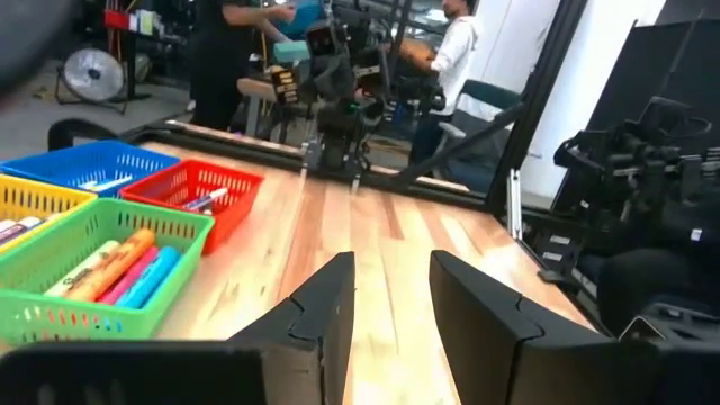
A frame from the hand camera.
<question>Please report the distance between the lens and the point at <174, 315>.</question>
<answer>About 31.5 cm.</answer>
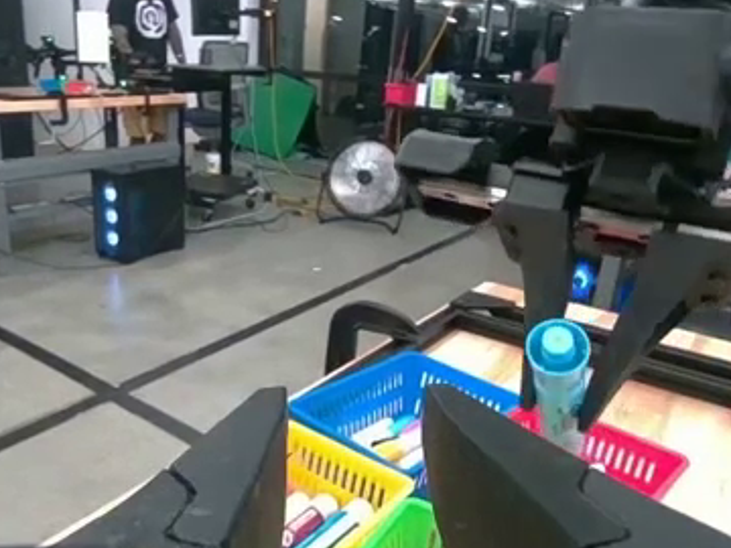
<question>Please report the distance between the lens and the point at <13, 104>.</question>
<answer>About 290.8 cm.</answer>
